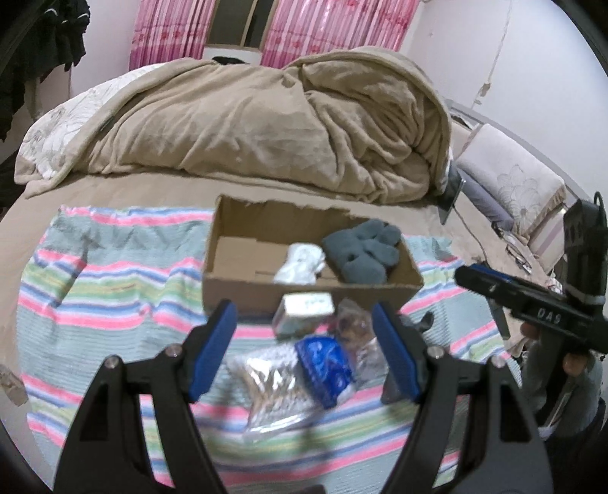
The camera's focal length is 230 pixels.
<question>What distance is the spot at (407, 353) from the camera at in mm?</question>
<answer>About 74 mm.</answer>
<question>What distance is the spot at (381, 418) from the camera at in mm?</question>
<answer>About 209 mm.</answer>
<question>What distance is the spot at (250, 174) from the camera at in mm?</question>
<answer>About 470 mm.</answer>
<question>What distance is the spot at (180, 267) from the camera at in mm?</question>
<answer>About 250 mm.</answer>
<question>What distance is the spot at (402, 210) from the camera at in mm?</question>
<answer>About 613 mm.</answer>
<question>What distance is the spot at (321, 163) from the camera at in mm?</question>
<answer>About 477 mm.</answer>
